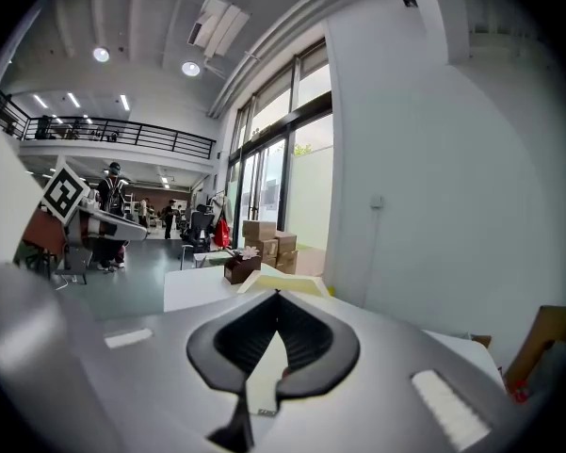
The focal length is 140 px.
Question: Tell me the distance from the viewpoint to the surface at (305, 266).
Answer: 173 cm

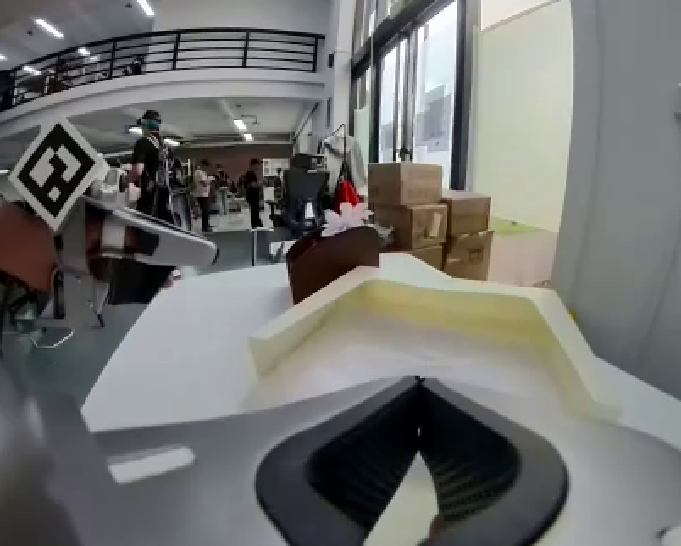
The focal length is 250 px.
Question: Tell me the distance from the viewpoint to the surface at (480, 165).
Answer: 131 cm

